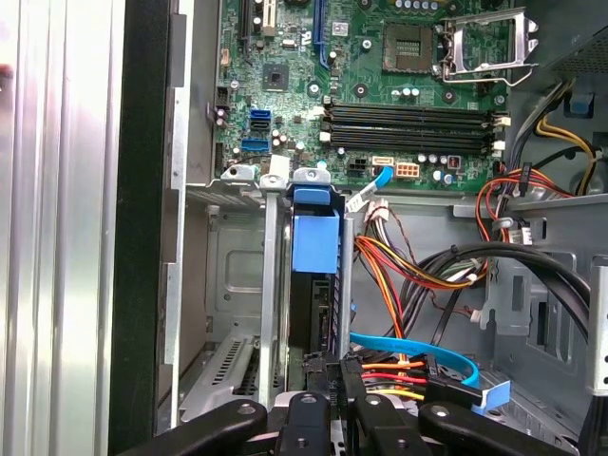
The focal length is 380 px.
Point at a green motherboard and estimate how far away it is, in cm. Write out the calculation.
Pixel: (340, 66)
Opposite edges: (218, 88), (507, 97)
Span in the image = √((507 - 218)² + (97 - 88)²) = 289 px
Physical span ≈ 24.8 cm
Depth = focal length × physical span / span in the image = 380 × 24.8 / 289 = 32.6 cm
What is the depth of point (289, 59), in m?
0.321
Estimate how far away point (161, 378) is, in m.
0.166
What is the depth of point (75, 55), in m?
0.331
